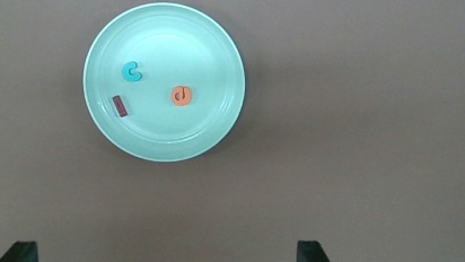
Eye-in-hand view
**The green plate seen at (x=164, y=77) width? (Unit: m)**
0.197 meters

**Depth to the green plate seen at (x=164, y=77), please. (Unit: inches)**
21.8 inches

